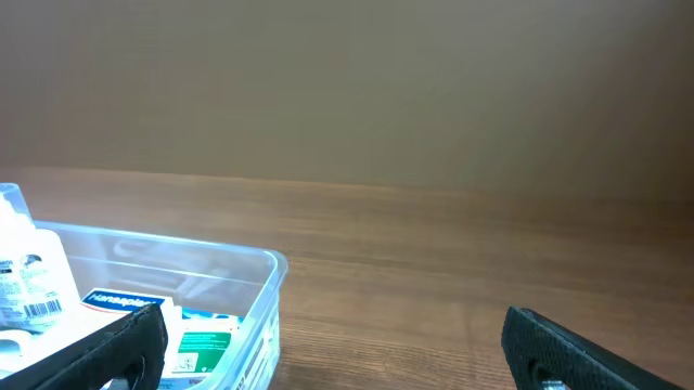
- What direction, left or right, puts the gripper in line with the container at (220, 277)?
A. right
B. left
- B
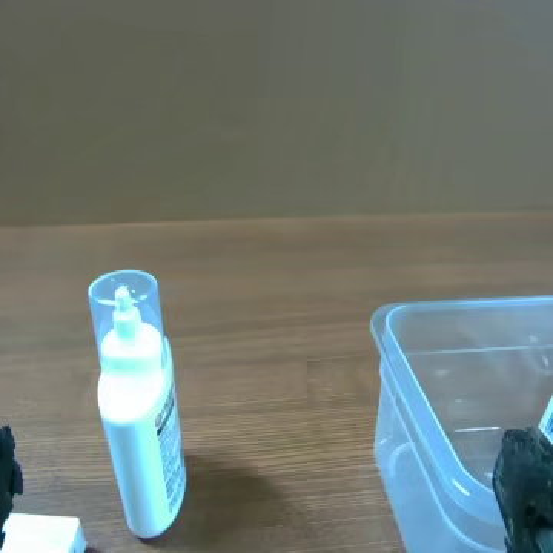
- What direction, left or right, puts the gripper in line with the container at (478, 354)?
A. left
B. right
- B
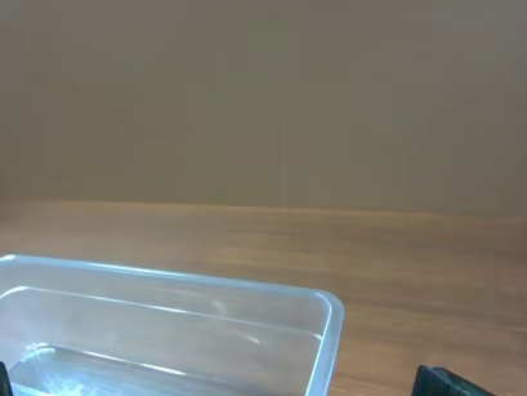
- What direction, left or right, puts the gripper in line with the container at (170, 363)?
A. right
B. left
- B
